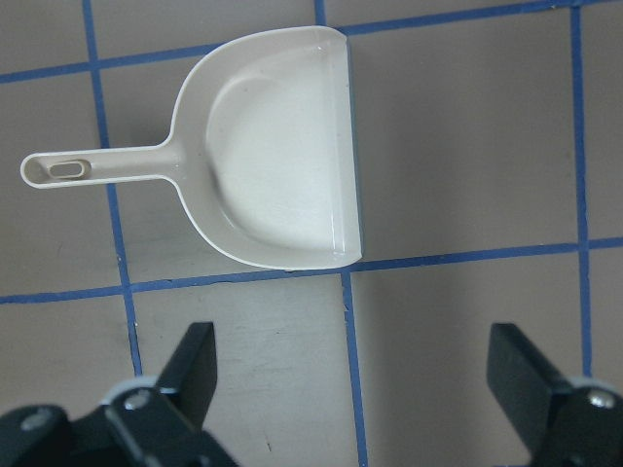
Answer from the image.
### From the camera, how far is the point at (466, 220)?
467 millimeters.

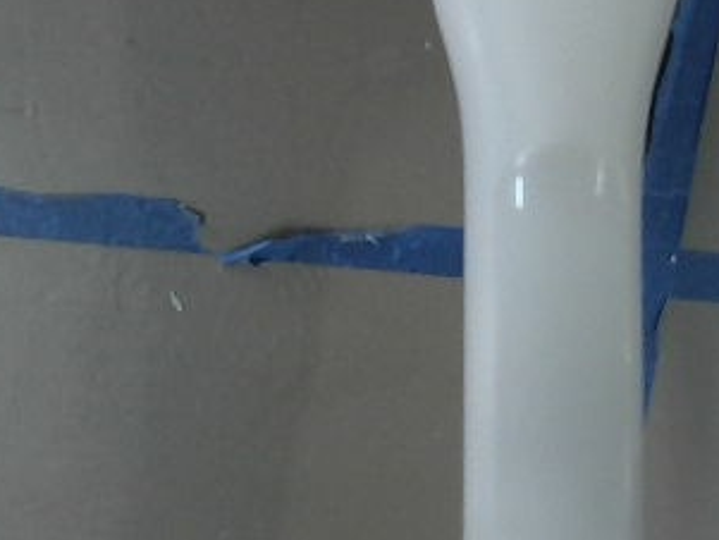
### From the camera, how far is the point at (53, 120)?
196 millimeters.

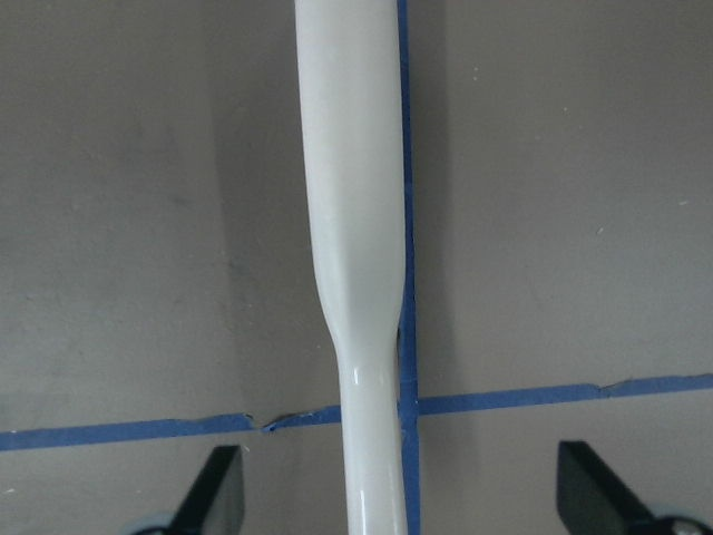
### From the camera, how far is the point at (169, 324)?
256 millimeters.

